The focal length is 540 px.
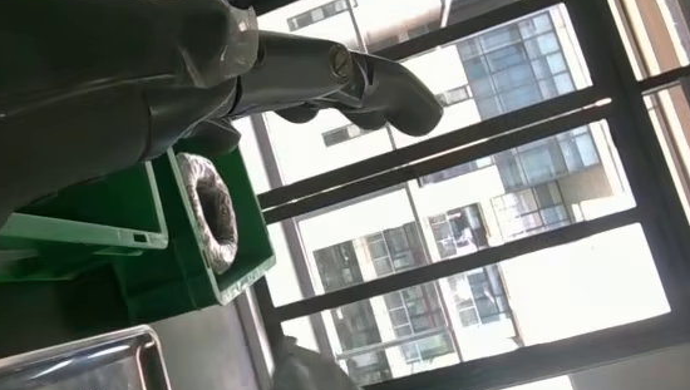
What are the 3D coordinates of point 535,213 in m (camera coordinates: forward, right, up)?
(3.215, 1.089, -0.112)

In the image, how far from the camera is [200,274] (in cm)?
60.6

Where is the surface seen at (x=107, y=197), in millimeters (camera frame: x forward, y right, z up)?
(530, -241, -3)

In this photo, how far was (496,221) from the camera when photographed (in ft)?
10.850

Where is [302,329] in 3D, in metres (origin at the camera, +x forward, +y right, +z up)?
(3.812, -0.306, -0.956)

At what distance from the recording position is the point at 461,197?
11.149 feet

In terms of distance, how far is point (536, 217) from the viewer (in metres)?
3.215

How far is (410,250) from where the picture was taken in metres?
3.510

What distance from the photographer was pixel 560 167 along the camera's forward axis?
3.171 metres

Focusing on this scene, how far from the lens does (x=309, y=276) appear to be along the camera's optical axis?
12.444 ft

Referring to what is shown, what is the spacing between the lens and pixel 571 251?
122.38 inches

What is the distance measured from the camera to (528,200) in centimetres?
323.2
